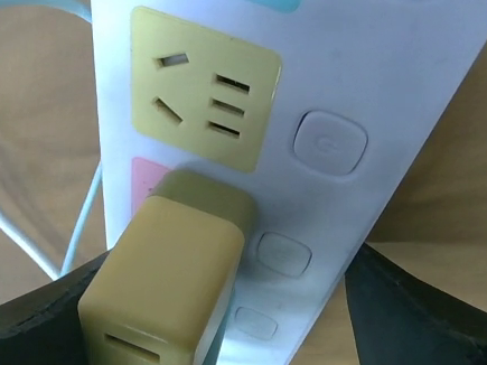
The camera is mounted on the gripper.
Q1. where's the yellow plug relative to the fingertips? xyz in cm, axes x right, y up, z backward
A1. (-1.4, -0.2, 6.3)

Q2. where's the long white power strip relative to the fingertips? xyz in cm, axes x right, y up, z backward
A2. (1.1, 4.4, 6.9)

